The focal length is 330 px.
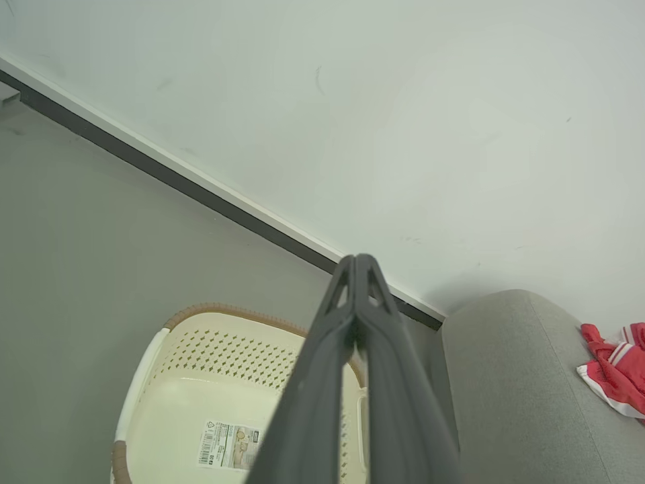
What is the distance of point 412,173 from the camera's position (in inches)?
24.00

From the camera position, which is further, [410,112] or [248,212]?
[248,212]

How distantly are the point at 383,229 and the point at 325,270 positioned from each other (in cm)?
17.1

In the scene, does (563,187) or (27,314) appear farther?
(563,187)

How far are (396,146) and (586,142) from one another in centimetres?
34.5

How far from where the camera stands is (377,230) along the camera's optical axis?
0.697 metres

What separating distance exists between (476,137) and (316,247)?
38.1 cm

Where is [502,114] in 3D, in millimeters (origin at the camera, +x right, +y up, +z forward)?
(304, 217, 531)

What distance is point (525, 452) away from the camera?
44.3cm

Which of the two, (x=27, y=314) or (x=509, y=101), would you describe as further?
(x=509, y=101)

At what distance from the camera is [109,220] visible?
0.548m

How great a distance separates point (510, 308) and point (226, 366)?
21.26 inches

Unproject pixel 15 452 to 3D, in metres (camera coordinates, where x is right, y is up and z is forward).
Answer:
(-0.319, -0.217, 0.332)

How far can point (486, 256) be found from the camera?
2.346 feet

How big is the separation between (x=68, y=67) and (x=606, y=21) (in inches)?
32.59

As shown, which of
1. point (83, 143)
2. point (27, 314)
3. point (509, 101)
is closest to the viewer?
point (27, 314)

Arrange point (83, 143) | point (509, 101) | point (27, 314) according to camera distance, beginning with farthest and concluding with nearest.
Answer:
point (83, 143)
point (509, 101)
point (27, 314)

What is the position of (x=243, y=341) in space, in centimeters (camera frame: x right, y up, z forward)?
(-11.0, -14.1, 46.1)

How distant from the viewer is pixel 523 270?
0.731m

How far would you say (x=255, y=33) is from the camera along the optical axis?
497mm

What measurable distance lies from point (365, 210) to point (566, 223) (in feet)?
1.413

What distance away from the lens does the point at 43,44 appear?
1.716ft

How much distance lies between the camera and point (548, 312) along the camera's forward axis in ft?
1.938
